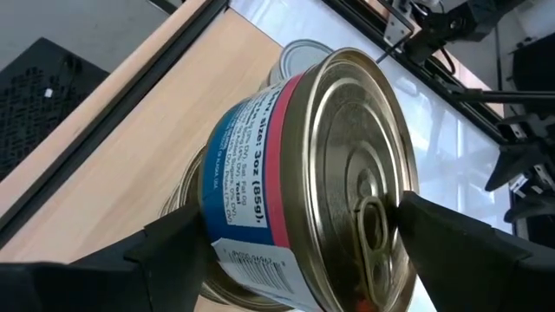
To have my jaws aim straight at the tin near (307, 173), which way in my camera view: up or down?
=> up
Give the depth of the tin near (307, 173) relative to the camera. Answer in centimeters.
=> 7.1 cm
